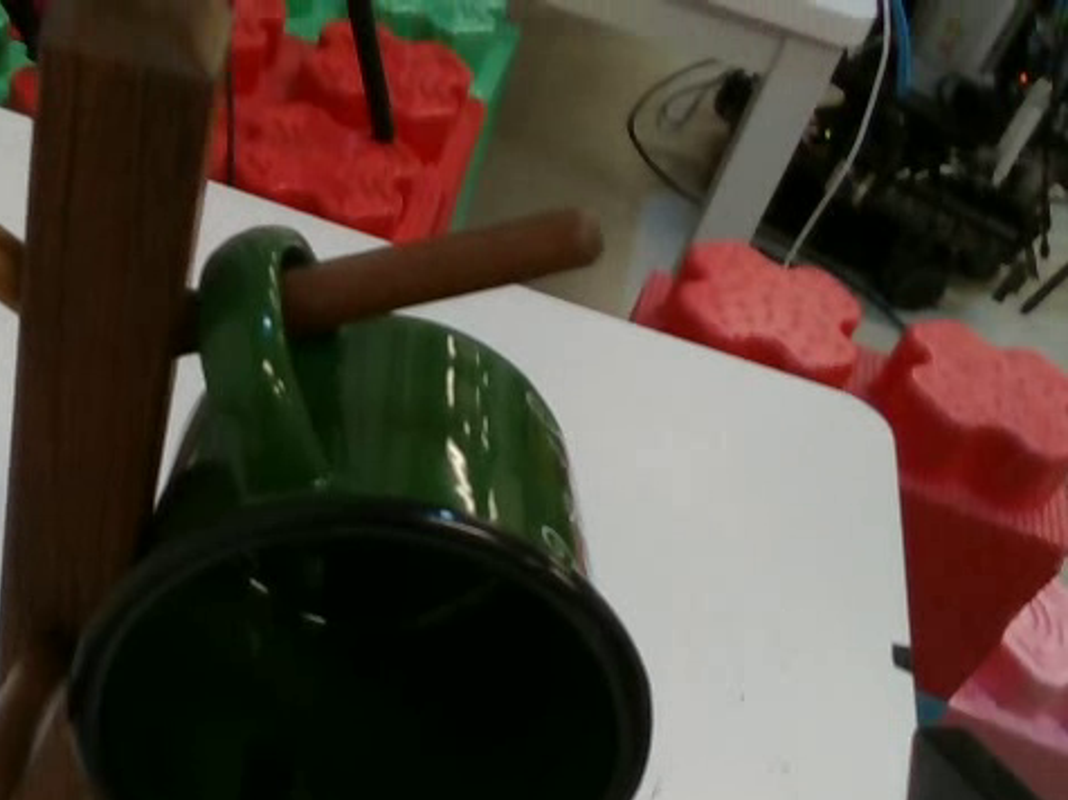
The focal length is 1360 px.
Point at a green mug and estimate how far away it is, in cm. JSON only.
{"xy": [360, 675], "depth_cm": 25.8}
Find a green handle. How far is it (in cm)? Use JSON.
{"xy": [255, 394], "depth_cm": 19.3}
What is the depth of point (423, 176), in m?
0.960
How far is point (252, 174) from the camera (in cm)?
89.0
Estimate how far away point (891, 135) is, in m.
1.918
